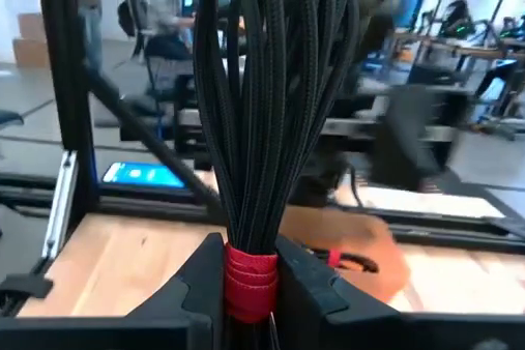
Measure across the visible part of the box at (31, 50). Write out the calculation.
Real span ≈ 35.9 cm
Endpoints: (31, 39), (31, 66)
Span in pixels = 66 − 39 = 27 px
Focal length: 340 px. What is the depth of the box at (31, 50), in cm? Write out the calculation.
Depth = focal length × real span ÷ span in pixels = 340 × 35.9 ÷ 27 = 452.1 cm
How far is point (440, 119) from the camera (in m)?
0.22
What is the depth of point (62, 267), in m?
0.44
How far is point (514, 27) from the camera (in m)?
3.73
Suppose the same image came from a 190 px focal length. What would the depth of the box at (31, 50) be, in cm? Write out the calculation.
Depth = focal length × real span ÷ span in pixels = 190 × 35.9 ÷ 27 = 252.6 cm
